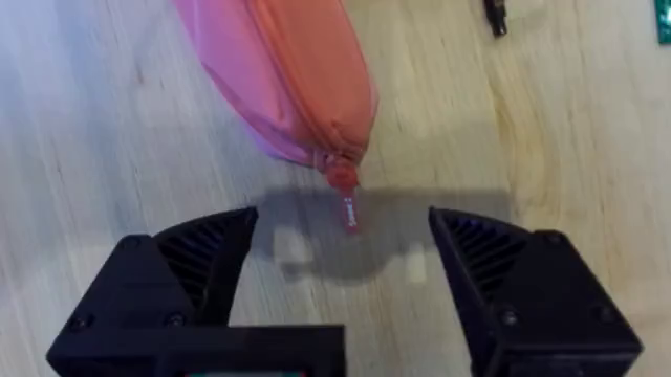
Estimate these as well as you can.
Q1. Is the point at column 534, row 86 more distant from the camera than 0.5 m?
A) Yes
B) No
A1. B) No

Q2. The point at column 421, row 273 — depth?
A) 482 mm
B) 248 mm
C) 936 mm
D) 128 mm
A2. B) 248 mm

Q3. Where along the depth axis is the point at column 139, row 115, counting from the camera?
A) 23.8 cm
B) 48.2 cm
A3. A) 23.8 cm

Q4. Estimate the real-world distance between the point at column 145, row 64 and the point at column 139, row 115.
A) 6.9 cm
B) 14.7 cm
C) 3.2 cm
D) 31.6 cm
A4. C) 3.2 cm

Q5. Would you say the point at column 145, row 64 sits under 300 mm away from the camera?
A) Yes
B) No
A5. A) Yes

